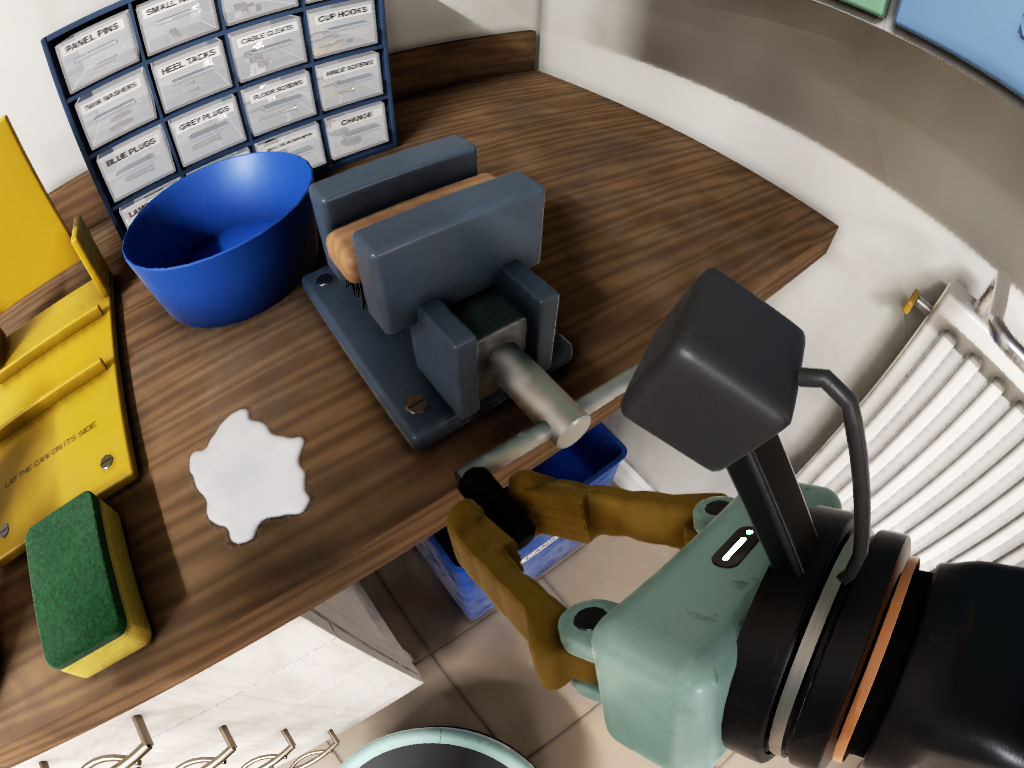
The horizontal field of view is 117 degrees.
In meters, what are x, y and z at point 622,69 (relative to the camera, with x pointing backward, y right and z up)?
(-0.614, 0.159, 0.453)

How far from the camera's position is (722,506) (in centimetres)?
15.6

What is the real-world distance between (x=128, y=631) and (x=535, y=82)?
805 millimetres

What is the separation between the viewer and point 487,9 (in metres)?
0.61

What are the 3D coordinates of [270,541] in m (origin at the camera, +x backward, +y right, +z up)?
(-0.244, -0.132, -0.086)

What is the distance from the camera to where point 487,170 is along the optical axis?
0.48 m

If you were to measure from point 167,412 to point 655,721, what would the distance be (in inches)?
13.49

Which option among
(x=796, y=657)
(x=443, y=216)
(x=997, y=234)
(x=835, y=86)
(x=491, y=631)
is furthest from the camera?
(x=491, y=631)

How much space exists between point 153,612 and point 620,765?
0.98 meters

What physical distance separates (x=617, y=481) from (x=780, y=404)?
1.18m

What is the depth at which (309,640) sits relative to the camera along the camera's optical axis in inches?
13.66

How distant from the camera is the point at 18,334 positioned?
32.6 centimetres

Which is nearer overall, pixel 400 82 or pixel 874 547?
pixel 874 547

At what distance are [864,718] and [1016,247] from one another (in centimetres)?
52.6

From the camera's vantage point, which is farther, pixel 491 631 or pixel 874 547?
pixel 491 631

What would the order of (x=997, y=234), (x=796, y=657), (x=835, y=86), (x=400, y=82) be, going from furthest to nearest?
(x=400, y=82)
(x=835, y=86)
(x=997, y=234)
(x=796, y=657)

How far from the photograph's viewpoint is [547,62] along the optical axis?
2.358 ft

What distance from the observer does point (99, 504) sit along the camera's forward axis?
220 mm

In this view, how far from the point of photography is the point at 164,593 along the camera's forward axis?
0.22m

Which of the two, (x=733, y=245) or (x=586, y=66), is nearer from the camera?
(x=733, y=245)

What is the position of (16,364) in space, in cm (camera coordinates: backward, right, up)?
(-29.2, -44.3, 1.7)

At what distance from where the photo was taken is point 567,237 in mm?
413

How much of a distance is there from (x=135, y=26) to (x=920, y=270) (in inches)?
31.39
